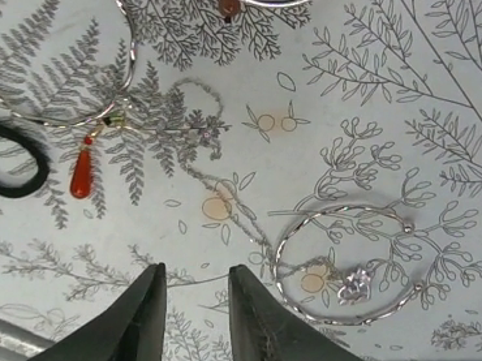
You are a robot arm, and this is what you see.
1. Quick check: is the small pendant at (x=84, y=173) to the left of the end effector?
Yes
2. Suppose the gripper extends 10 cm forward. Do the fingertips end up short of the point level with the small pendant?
No
